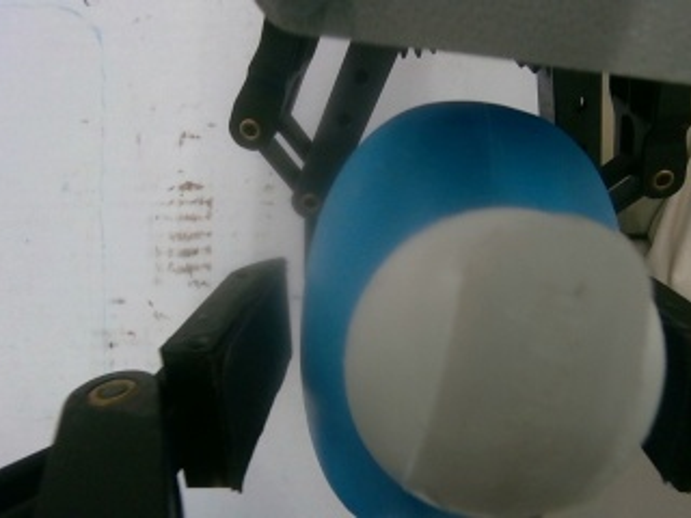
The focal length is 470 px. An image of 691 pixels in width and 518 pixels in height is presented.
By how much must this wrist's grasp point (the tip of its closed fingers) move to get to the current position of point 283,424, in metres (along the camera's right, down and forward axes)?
(-0.063, 0.110, 0.223)

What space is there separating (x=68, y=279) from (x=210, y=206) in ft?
0.384

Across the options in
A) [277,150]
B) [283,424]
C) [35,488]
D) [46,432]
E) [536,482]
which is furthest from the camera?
[46,432]

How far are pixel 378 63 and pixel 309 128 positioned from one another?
0.245 meters

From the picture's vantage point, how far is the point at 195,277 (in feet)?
1.106

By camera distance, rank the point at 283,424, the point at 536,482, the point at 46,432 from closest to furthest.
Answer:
the point at 536,482
the point at 283,424
the point at 46,432

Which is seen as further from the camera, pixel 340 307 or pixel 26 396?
pixel 26 396

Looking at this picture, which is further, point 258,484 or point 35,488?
point 258,484

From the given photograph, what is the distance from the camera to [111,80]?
1.107 feet

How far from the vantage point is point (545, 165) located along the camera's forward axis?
2.96 inches

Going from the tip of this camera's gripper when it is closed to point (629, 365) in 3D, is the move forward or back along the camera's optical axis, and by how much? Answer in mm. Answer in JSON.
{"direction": "back", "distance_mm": 46}

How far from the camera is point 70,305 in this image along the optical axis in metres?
0.350

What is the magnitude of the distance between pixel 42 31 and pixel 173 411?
0.360 meters

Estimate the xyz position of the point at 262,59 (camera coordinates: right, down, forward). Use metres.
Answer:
(-0.015, -0.036, 0.086)

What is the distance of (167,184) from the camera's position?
1.103 ft

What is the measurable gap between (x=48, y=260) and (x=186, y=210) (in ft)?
0.353

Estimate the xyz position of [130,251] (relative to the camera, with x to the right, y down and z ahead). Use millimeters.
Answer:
(-150, -5, 342)

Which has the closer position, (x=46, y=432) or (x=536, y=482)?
(x=536, y=482)

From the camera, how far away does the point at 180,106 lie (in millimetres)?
332

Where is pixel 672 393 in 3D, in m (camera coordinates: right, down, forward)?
(0.063, 0.026, 0.084)

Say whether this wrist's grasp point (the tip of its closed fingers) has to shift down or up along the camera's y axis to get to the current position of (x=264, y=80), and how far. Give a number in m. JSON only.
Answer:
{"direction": "up", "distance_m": 0.039}

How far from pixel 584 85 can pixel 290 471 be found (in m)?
0.324

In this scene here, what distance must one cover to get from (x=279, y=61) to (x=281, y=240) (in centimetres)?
24.6

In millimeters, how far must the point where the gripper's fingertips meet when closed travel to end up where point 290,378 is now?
243

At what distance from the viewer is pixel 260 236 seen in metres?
0.330

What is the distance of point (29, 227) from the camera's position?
1.152ft

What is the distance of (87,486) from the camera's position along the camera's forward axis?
65 mm
